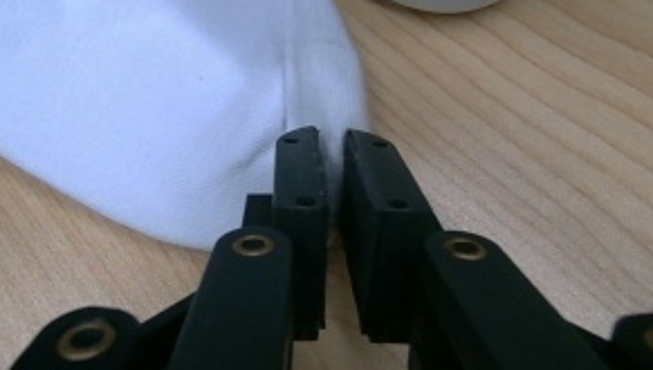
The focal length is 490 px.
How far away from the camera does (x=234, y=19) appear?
0.373 feet

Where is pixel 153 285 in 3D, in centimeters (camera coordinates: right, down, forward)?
(-3.8, 2.2, 10.6)

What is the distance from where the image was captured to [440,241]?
73 millimetres

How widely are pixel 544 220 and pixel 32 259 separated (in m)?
0.119

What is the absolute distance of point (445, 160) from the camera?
0.121 m

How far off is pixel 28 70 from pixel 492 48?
0.120 m

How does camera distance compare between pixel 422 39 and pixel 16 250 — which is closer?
pixel 16 250

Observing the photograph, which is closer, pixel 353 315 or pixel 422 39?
pixel 353 315

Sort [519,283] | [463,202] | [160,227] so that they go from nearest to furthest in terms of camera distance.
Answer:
[519,283] → [160,227] → [463,202]

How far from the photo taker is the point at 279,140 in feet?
0.302

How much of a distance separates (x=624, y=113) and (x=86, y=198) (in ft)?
0.430

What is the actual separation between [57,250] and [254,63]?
64 millimetres

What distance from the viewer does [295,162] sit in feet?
0.279

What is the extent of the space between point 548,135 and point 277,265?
89 mm

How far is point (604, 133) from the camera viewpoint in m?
0.125

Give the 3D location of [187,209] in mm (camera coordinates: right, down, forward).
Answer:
(-28, 5, 95)

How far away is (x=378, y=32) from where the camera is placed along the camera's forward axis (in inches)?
5.38

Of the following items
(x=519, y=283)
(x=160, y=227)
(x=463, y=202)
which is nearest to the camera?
(x=519, y=283)

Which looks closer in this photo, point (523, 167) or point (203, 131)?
point (203, 131)

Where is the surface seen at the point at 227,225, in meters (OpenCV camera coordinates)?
(-0.020, 0.008, 0.095)

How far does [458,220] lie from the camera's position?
4.51 inches

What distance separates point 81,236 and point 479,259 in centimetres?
8.9

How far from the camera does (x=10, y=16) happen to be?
0.113 meters
